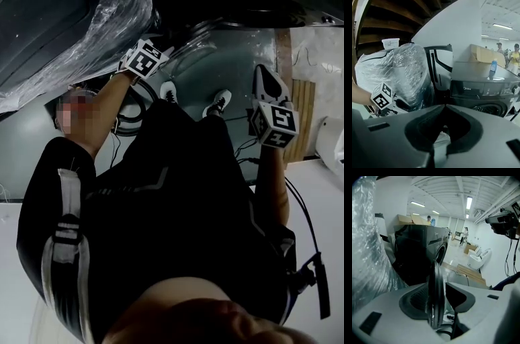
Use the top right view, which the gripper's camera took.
Tell me how far into the scene the spot at pixel x=416, y=102 sits, measured from the camera.
a. 45.7 centimetres
b. 75.1 centimetres
a
What's the spatial distance between the dark washing machine @ x=488, y=86 and the spot at pixel x=484, y=98?
a. 9.6 centimetres
b. 18.4 centimetres
a
What's the range from the camera to the dark washing machine @ x=488, y=86?
a. 11.1 centimetres
b. 18.3 centimetres
c. 30.3 centimetres
c
Which is further into the scene, the spot at pixel x=494, y=88 or the spot at pixel x=474, y=40?
a. the spot at pixel x=474, y=40
b. the spot at pixel x=494, y=88
a
